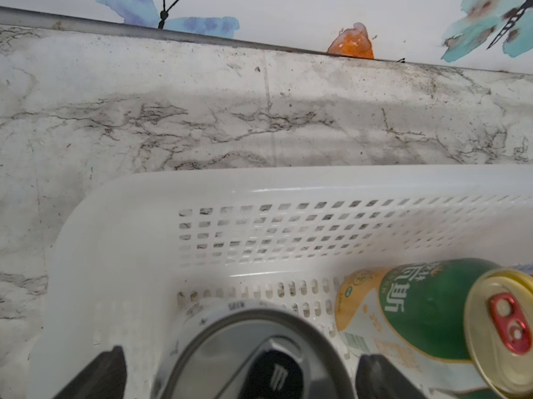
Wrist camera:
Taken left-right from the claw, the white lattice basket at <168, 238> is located 3.7 centimeters to the left.
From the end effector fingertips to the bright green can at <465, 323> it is 10.1 centimeters.
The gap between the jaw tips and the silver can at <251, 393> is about 1.9 centimeters.
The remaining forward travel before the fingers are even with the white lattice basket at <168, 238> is 7.1 centimeters.
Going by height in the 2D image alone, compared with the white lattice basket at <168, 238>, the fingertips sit lower.
